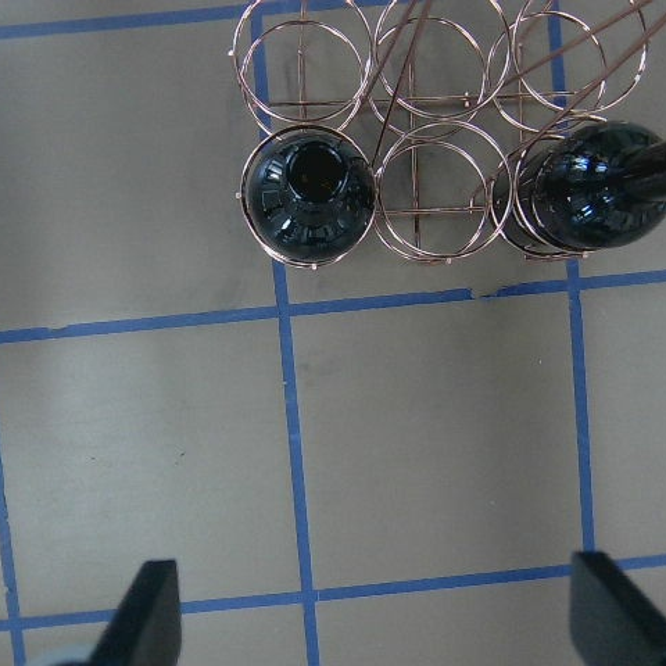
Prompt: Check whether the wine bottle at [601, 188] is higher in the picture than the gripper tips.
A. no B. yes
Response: B

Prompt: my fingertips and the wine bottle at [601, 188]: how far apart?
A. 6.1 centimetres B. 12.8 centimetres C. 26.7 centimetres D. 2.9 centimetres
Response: C

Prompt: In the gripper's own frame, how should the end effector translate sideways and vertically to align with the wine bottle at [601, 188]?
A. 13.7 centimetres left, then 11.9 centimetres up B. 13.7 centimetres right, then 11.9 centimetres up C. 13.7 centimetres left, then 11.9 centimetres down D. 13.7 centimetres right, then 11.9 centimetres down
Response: B

